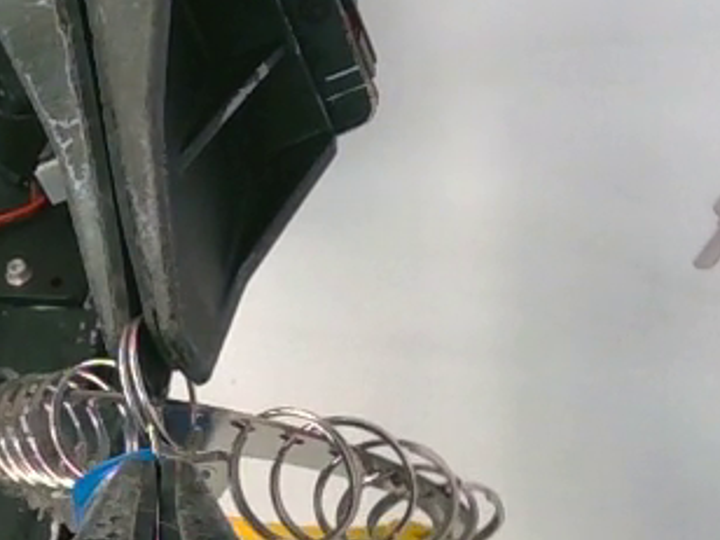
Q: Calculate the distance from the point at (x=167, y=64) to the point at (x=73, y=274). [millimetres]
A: Straight line: 355 millimetres.
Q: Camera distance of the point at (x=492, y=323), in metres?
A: Approximately 0.510 metres.
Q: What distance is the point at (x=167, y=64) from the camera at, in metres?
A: Estimated at 0.173 metres.
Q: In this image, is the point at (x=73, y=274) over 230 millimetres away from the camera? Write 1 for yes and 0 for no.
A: 1
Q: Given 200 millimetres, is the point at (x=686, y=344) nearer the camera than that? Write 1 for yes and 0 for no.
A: 0
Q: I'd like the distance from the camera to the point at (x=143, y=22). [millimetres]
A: About 163 millimetres.
